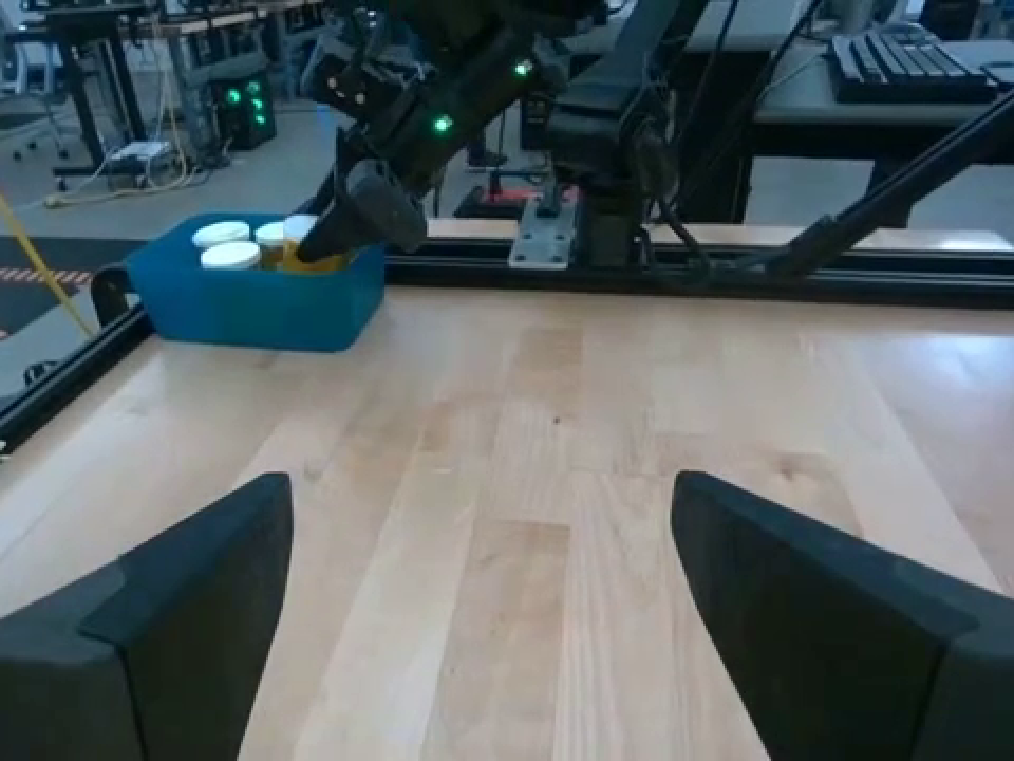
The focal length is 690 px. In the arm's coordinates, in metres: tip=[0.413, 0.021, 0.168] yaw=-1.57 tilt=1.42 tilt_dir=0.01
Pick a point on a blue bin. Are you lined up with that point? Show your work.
Blue bin: at (237, 307)
Spot straight below the gripper: below the picture
Offset right in the picture ≈ -0.159 m
Offset up in the picture ≈ 0.389 m
Picture right, in the arm's axes = (cos(yaw), sin(yaw)) = (cos(-1.57), sin(-1.57)) = (0.001, -1.000)
Picture up, in the arm's axes = (-sin(yaw), cos(yaw)) = (1.000, 0.001)
Move = offset right · picture right + offset up · picture up = -0.159 · (0.001, -1.000) + 0.389 · (1.000, 0.001) = (0.389, 0.159) m
Target = tip + move = (0.413, 0.021) + (0.389, 0.159) = (0.802, 0.180) m
Length of the move = √(0.389² + 0.159²) = 0.420 m
Lined up (within 0.02 m)? 0.420 ≥ 0.02, so no
